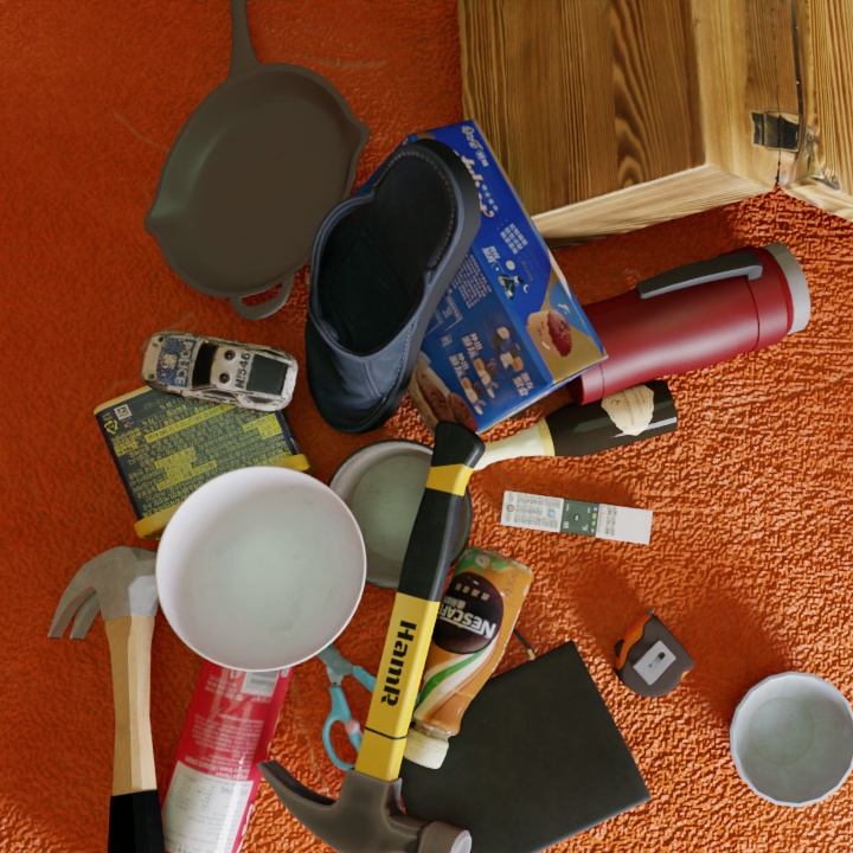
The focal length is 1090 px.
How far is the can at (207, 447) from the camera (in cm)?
84.6
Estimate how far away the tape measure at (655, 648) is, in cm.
88.3
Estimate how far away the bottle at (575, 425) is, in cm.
88.7
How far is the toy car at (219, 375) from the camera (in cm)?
79.9
